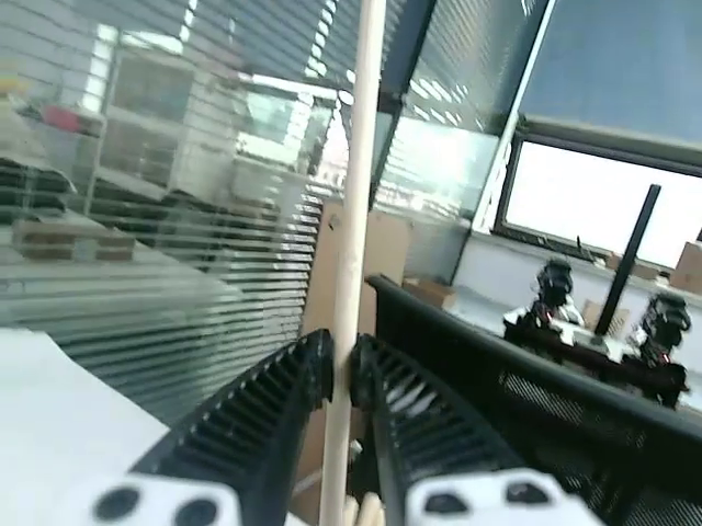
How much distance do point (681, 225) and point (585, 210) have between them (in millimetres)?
337

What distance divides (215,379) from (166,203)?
40.7 cm

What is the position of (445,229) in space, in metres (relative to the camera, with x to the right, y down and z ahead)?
(0.322, -0.130, 1.889)

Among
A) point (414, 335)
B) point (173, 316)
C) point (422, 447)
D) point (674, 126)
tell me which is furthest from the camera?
point (674, 126)

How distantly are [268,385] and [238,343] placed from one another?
3.352 ft

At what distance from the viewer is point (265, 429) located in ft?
0.310

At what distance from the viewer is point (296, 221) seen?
1147 millimetres

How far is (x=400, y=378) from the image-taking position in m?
0.111

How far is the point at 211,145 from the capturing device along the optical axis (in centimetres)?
90.2

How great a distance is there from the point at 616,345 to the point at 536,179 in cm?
106.0

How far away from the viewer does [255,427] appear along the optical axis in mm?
95

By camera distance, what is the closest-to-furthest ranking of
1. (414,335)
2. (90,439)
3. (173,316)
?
(90,439) < (414,335) < (173,316)

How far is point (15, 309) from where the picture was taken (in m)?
0.685

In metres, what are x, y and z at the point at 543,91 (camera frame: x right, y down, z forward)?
(0.748, -0.709, 2.045)

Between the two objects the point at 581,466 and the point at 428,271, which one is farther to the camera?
the point at 428,271

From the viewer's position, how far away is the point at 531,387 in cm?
47.4

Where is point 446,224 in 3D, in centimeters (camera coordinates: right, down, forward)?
(32.4, -15.0, 187.6)

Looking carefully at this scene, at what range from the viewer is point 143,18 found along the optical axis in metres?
0.745

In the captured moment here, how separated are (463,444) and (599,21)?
7.542 ft

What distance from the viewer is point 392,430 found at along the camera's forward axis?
95 mm

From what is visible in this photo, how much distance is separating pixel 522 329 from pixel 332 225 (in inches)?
19.60

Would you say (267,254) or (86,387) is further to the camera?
(267,254)

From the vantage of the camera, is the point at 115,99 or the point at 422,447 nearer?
the point at 422,447
